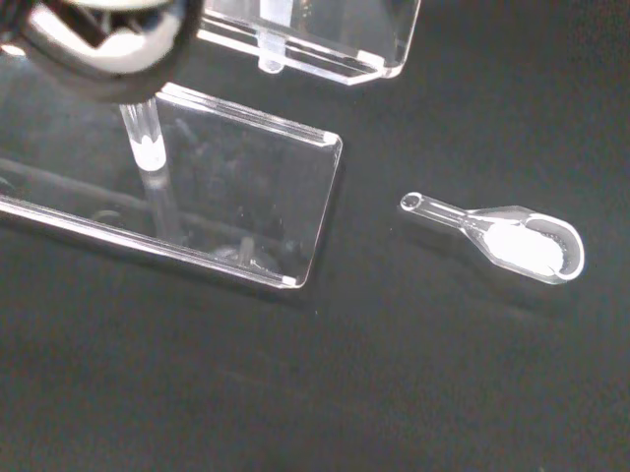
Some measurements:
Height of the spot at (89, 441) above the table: 0.0 cm
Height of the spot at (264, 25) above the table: 18.1 cm
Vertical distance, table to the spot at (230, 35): 17.8 cm
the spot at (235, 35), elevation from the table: 17.8 cm
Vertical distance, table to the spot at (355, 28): 18.3 cm
